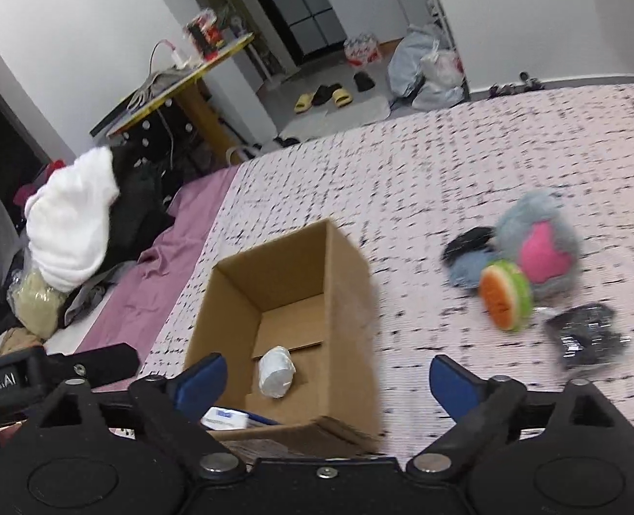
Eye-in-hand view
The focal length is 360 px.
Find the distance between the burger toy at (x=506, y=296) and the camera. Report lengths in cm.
26.5

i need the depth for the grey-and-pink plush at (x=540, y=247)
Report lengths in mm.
256

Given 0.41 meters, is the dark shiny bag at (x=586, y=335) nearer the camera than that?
yes

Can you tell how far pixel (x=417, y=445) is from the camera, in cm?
25.5

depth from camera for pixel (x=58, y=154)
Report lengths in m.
1.409

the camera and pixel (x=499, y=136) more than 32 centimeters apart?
yes

